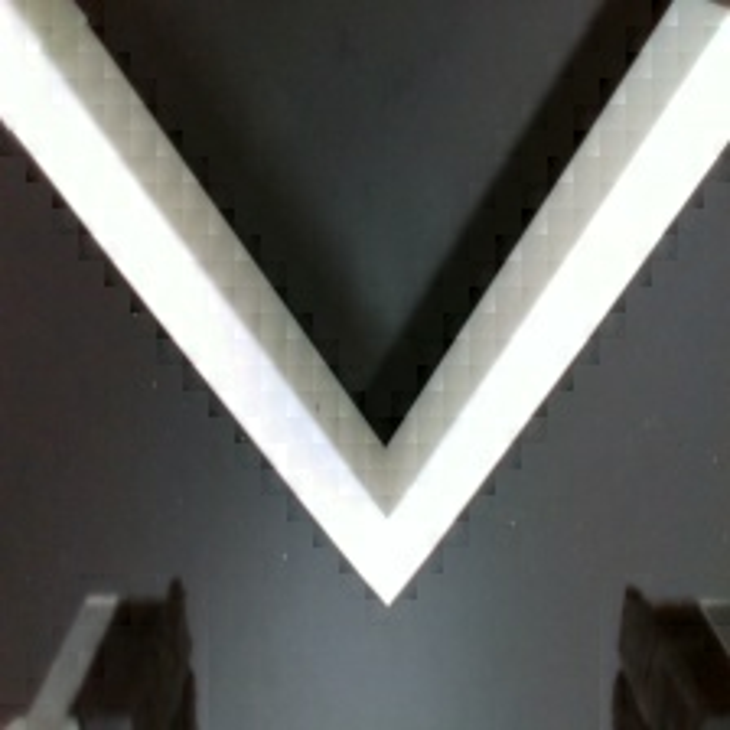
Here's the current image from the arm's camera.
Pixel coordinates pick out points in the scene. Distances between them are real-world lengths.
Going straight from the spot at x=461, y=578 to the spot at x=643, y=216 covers 13 cm.
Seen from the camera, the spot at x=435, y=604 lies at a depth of 26 cm.
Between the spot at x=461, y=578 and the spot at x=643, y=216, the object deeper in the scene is the spot at x=461, y=578.
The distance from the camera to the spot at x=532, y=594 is 26 cm.
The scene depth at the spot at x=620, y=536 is 25 cm.
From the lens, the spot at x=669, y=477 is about 24 cm away.
